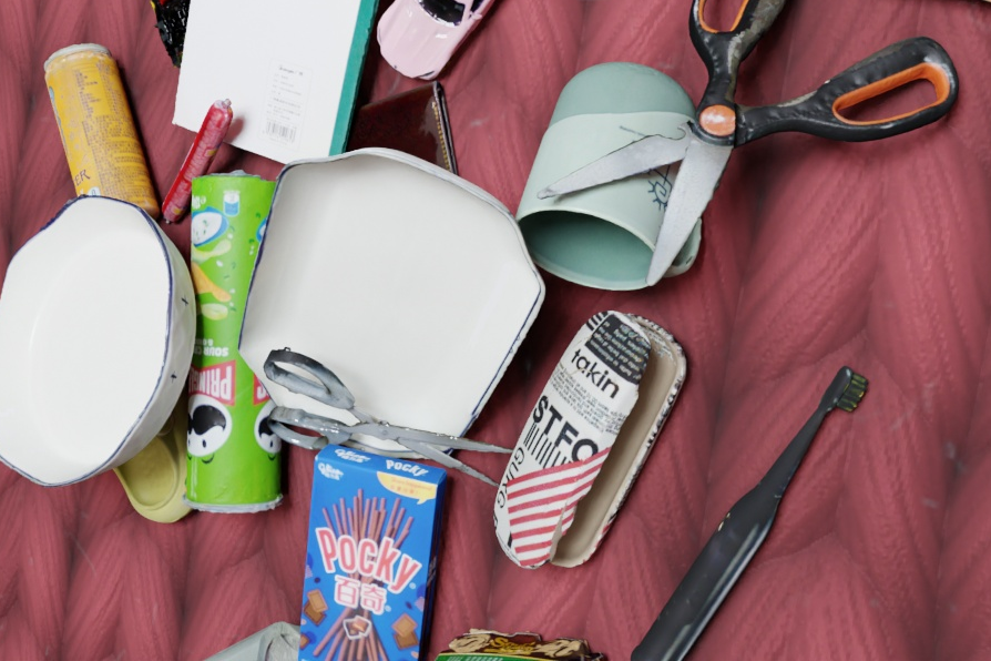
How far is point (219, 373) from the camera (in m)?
0.69
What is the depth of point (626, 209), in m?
0.53
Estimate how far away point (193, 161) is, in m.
0.74
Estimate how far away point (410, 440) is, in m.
0.66
